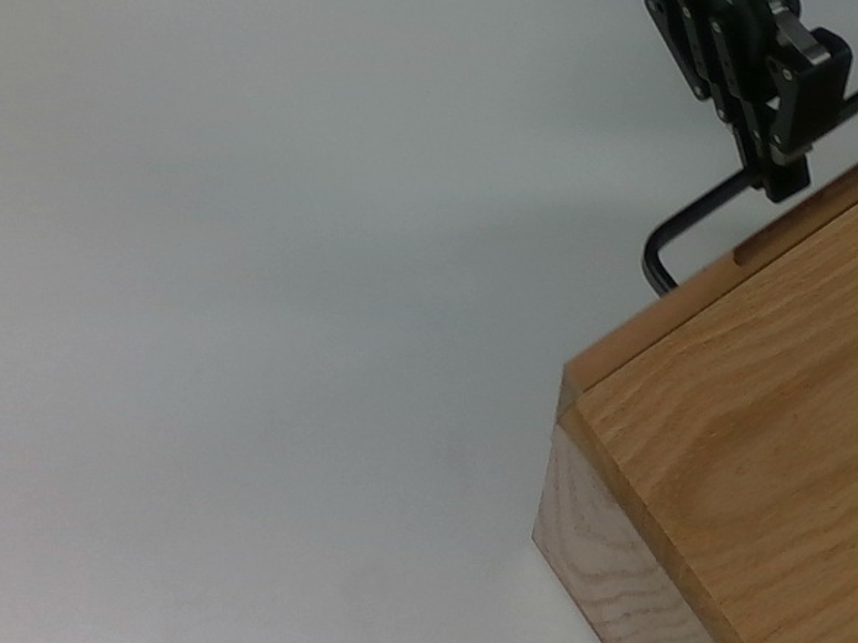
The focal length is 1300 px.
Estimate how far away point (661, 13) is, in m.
0.629
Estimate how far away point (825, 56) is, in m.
0.532
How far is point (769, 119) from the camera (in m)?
0.584
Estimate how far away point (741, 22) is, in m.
0.555
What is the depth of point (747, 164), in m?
0.625
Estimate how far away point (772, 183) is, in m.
0.608
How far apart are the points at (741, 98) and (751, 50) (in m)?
0.028
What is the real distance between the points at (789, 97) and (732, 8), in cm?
4.6
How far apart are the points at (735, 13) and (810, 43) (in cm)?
3.7
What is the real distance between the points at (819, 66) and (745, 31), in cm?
3.9
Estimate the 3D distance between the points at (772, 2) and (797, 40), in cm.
1.9
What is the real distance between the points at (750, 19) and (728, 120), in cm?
8.1
